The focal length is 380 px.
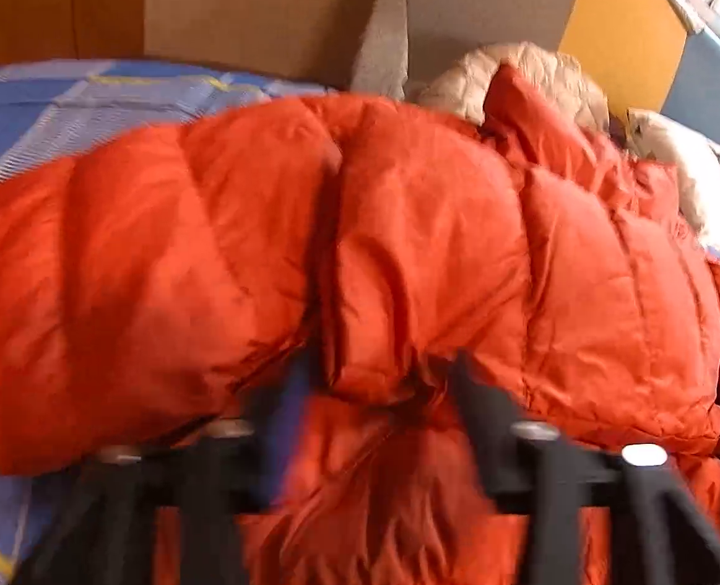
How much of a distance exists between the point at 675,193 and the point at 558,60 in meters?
0.537

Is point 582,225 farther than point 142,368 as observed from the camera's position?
Yes

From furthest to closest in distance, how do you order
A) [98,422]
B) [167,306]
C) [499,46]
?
[499,46] → [167,306] → [98,422]

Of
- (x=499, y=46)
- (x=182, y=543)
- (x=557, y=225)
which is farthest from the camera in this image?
(x=499, y=46)

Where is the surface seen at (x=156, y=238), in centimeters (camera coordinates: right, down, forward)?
(-7.0, -1.7, 11.6)

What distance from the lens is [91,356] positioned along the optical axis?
9.0 centimetres

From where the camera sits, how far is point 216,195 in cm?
14.2

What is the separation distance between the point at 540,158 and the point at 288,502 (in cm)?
22.5

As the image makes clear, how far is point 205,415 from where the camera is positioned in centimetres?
10.1

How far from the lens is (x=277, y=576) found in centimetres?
8.1

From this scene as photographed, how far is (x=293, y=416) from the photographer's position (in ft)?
0.295

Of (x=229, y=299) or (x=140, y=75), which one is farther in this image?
(x=140, y=75)

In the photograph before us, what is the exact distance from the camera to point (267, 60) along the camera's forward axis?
3.596 feet

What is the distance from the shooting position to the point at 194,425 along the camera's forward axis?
100mm

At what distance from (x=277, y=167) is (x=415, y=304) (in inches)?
3.52

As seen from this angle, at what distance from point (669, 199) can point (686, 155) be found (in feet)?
1.698

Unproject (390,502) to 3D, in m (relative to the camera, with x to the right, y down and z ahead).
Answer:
(0.008, 0.061, 0.098)

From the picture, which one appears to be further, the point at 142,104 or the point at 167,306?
the point at 142,104

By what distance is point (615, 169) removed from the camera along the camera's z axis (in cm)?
21.6

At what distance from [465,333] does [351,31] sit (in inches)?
47.08

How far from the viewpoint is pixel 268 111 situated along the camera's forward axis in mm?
185

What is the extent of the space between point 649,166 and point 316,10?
110.7 centimetres

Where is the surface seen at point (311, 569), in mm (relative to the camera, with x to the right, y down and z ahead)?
(-14, 75, 83)
